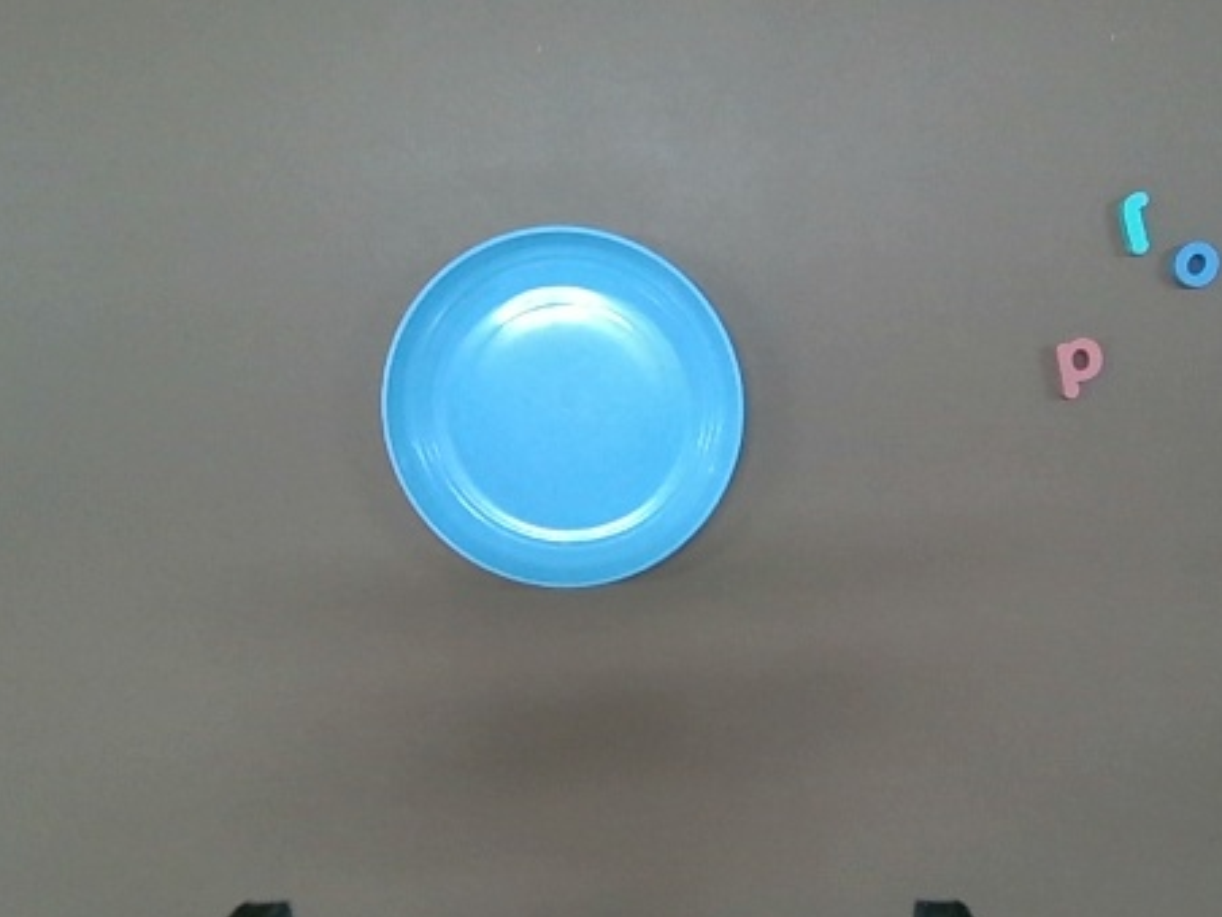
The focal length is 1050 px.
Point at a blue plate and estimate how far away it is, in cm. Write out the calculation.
Position in the image: (560, 380)
Opposite edges: (382, 407), (742, 407)
Size in pixels = 742 − 382 = 360 px
Real size ≈ 19.8 cm
Distance from the camera = focal length × real size ÷ size in pixels = 1050 × 19.8 ÷ 360 = 57.8 cm
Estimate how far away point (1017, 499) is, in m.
0.614
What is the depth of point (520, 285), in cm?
57.8
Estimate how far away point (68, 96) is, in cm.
56.1
